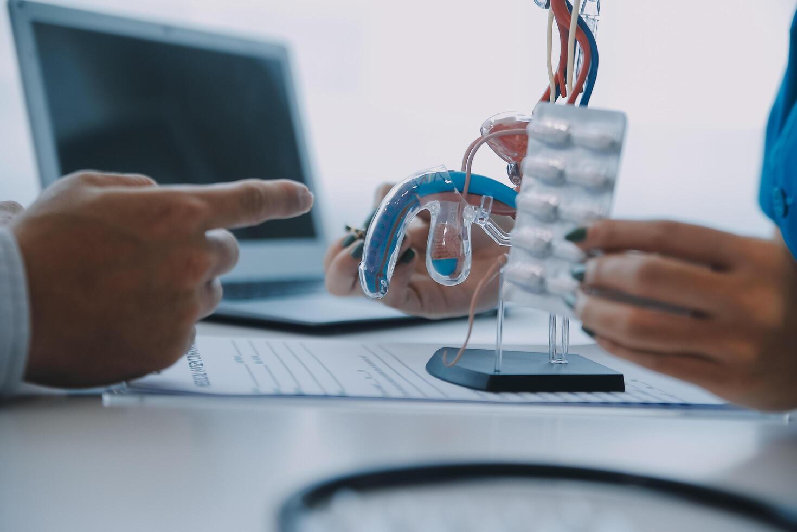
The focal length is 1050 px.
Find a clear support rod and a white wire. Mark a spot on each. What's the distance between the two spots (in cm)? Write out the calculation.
Clear support rod: at (500, 325), depth ~ 50.5 cm
White wire: at (551, 57), depth ~ 50.5 cm
Difference across the image ~ 13.1 cm
Depth difference = 50.5 - 50.5 = 0.0 cm
Distance = sqrt(difference across the image**2 + depth difference**2) = sqrt(13.1**2 + 0.0**2) = 13.1 cm
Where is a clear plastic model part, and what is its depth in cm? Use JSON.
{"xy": [441, 227], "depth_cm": 51.3}
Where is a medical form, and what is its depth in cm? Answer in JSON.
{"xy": [379, 375], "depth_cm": 50.0}
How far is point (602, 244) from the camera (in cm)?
41.3
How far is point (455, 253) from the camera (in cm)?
51.2
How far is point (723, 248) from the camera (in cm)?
41.1
